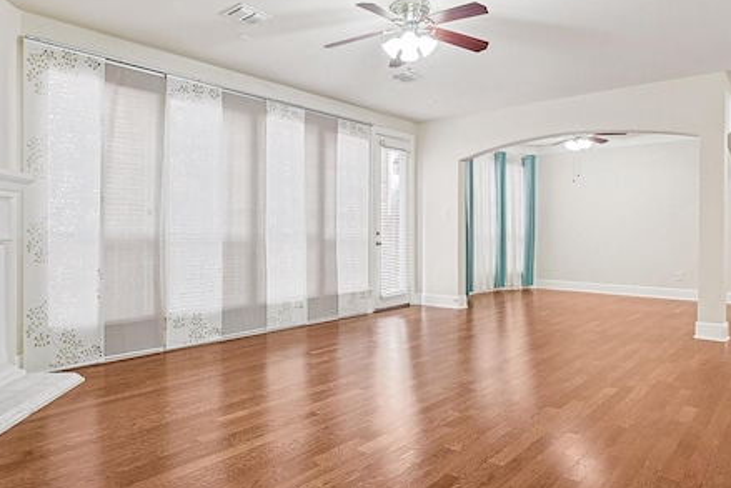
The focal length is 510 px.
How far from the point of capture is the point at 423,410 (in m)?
3.25

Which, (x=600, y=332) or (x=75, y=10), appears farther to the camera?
(x=600, y=332)

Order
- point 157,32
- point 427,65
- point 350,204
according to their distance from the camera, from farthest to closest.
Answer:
point 350,204 > point 427,65 > point 157,32

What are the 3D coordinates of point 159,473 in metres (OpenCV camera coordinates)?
(-0.96, 1.06, 2.29)

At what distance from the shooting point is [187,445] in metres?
2.61

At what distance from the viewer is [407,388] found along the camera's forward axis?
3697 millimetres

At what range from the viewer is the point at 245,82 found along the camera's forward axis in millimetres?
5325

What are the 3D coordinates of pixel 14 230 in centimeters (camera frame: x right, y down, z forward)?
(-262, -10, 357)

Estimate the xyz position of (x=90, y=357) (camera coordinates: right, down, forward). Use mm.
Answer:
(-2290, 940, 4065)

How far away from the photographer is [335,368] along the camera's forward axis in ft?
13.8

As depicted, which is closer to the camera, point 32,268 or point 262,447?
point 262,447

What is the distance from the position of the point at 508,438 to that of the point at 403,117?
555 cm

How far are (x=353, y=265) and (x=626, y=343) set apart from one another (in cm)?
318

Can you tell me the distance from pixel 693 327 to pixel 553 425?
4.29 meters

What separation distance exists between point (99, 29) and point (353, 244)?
3.84 meters

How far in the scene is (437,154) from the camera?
7.80 metres

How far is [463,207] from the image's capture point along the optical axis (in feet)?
25.4

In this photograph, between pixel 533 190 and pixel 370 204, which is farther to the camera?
pixel 533 190

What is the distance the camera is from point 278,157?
18.7ft

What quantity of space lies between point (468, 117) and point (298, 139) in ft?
8.99

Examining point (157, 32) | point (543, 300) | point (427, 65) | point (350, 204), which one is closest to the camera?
point (157, 32)

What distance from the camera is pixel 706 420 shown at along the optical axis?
3.23 metres

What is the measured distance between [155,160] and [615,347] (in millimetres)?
4733
